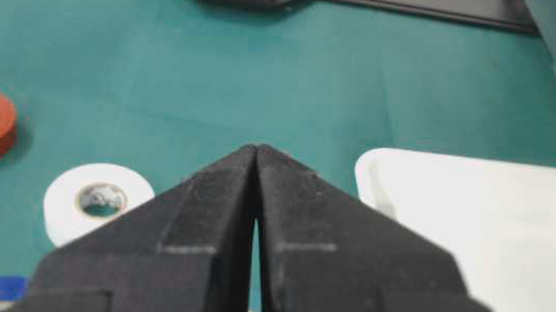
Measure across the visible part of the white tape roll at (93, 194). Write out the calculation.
Actual span ≈ 7.1 cm
Edges: (45, 218), (136, 172)
Span in pixels = sqrt((136 - 45)^2 + (218 - 172)^2) = 102 px
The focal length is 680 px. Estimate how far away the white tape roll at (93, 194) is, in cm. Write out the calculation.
Distance = focal length * actual span / span in pixels = 680 * 7.1 / 102 = 47.3 cm
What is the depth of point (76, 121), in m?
0.545
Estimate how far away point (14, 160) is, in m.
0.500
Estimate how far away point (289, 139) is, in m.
0.578
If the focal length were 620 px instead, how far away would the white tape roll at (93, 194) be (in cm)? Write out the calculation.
Distance = focal length * actual span / span in pixels = 620 * 7.1 / 102 = 43.2 cm
